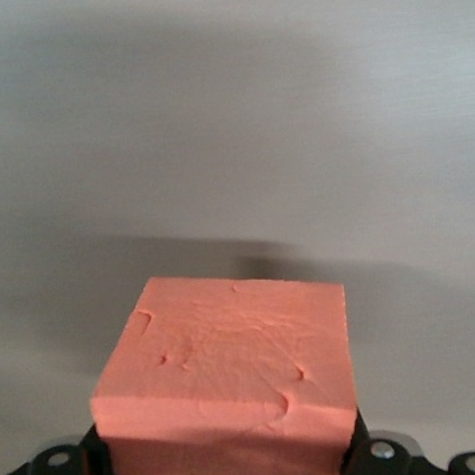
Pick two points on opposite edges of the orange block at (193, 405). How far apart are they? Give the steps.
Real size ≈ 6.1 cm
Opposite edges: (91, 405), (355, 405)
Size in the image = 355 − 91 = 264 px
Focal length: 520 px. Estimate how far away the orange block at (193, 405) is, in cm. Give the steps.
Depth = focal length × real size ÷ size in the image = 520 × 6.1 ÷ 264 = 12.0 cm
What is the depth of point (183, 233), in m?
0.205
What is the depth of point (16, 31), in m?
0.186
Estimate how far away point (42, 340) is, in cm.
22.1
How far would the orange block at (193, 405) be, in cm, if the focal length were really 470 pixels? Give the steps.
Depth = focal length × real size ÷ size in the image = 470 × 6.1 ÷ 264 = 10.9 cm
